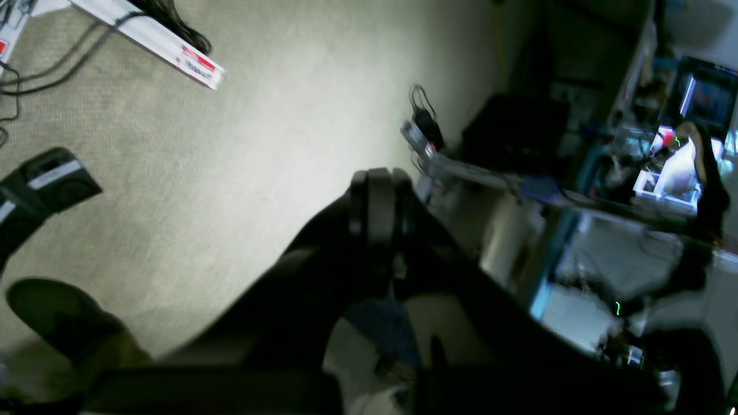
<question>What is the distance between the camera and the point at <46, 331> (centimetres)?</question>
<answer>Its depth is about 79.8cm.</answer>
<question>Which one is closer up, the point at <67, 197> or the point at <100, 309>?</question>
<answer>The point at <67, 197> is closer.</answer>
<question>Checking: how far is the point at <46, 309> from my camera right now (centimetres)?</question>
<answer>78.5cm, roughly.</answer>
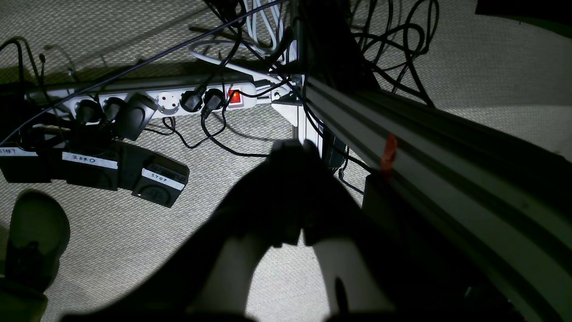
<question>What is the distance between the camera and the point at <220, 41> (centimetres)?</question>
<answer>Its depth is about 60.4cm.</answer>
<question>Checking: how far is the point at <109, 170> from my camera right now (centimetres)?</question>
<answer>68.7cm, roughly.</answer>
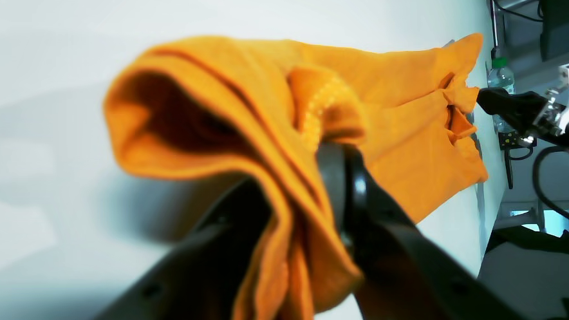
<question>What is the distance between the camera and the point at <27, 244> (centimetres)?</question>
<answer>Its depth is about 11.2cm.</answer>
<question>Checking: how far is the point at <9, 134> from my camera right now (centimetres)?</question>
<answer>11.2cm, roughly.</answer>
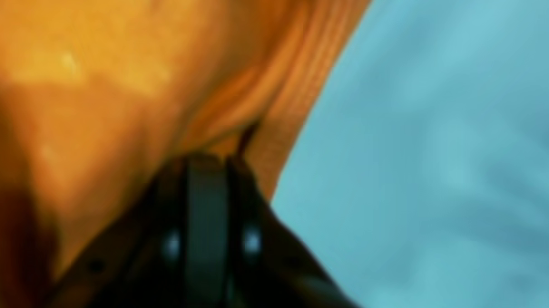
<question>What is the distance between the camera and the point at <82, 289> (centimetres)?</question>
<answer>Its depth is about 7.4cm.</answer>
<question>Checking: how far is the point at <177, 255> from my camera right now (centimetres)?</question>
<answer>8.9cm, roughly.</answer>
